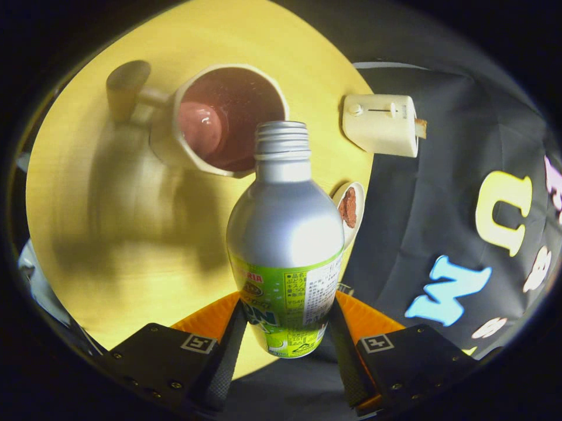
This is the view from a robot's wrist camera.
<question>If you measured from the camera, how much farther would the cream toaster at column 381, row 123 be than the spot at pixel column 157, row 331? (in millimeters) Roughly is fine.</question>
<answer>300</answer>
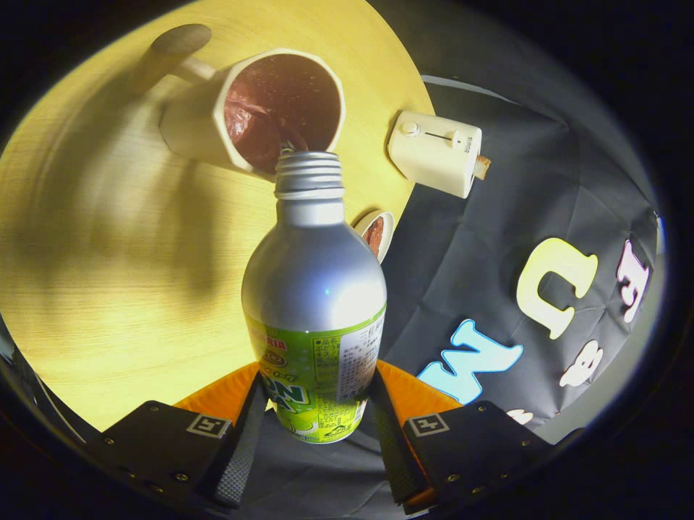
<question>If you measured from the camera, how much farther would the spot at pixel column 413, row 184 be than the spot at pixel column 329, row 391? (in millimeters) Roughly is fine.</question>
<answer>562</answer>
